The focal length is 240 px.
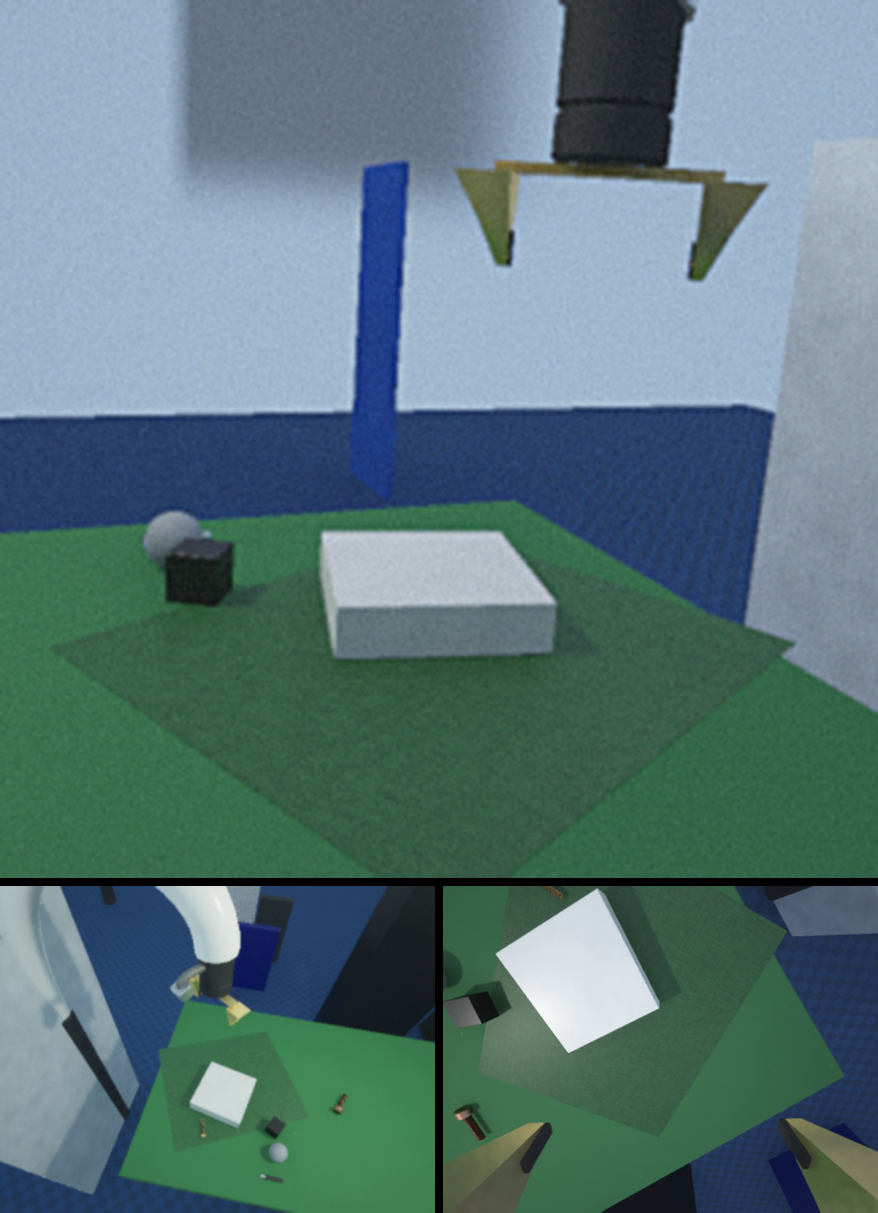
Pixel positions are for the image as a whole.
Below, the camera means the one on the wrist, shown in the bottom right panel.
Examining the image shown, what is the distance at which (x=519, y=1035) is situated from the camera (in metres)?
0.321

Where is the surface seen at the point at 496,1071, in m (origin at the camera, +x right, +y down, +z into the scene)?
(-0.241, 0.033, 0.345)

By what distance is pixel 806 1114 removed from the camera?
132.4 cm

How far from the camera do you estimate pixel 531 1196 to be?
46.4cm

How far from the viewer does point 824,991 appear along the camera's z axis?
1.039m

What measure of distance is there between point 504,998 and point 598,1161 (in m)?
0.304

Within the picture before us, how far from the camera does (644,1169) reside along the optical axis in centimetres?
42.8

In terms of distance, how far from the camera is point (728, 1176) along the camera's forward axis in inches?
60.54

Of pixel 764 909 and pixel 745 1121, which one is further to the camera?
pixel 764 909

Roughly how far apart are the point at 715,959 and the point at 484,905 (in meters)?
0.264

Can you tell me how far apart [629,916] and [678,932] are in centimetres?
5.7

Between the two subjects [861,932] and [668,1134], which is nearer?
[668,1134]

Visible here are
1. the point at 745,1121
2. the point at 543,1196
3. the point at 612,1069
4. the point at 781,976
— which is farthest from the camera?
the point at 543,1196

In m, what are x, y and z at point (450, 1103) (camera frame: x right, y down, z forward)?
(-0.330, 0.085, 0.370)

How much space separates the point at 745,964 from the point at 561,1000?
0.218 m

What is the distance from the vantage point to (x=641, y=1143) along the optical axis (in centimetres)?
40.2

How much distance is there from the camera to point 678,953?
0.276 m
